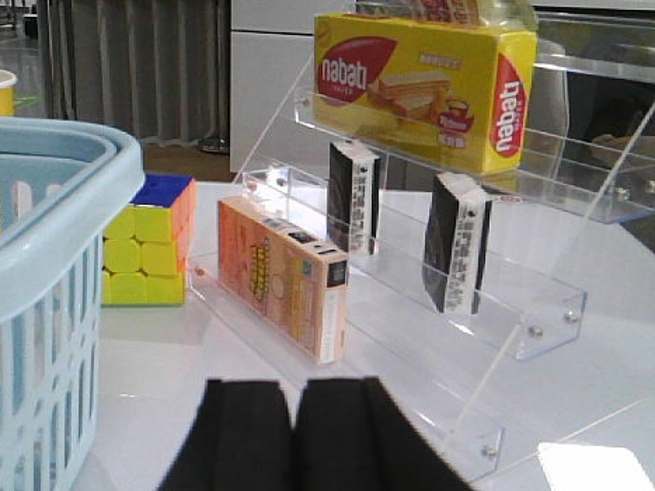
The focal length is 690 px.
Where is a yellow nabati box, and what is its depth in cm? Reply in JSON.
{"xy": [418, 70], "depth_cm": 48.1}
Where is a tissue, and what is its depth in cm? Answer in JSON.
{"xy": [456, 243], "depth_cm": 40.9}
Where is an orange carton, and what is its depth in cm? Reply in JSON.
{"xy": [282, 278], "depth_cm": 51.4}
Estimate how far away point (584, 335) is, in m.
0.567
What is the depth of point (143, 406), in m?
0.456
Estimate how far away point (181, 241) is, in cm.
58.5
